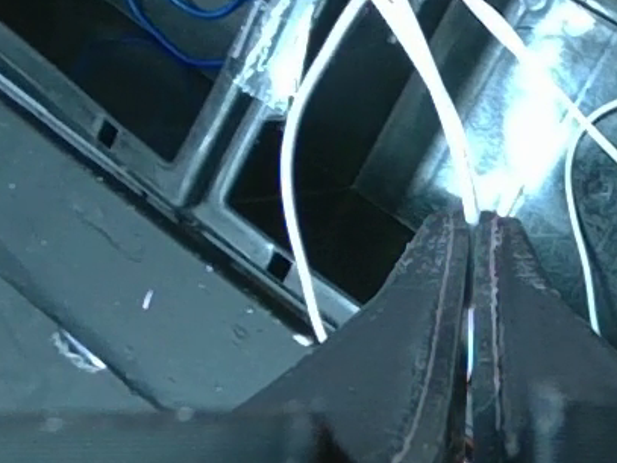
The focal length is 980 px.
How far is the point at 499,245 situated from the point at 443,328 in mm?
31

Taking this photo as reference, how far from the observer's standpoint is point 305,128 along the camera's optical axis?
304mm

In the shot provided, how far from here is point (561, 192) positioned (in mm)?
317

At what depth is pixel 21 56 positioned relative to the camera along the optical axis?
32.3 cm

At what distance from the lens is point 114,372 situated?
1.371 feet

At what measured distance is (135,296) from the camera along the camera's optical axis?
41.0 centimetres

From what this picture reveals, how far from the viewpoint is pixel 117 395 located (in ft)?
1.369

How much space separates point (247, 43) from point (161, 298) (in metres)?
0.157

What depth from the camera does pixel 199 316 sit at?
1.300ft

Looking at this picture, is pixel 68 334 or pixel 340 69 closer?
pixel 340 69

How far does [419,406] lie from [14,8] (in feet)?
1.001

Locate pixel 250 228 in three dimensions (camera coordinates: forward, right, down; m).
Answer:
(0.287, -0.015, -0.001)

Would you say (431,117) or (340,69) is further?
(431,117)

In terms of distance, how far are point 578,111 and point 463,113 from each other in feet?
0.139

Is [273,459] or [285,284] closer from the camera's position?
[273,459]

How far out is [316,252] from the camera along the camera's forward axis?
0.952 feet

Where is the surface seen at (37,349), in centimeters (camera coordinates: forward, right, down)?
(43.7, -11.0, 4.8)

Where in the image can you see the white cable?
(463, 170)
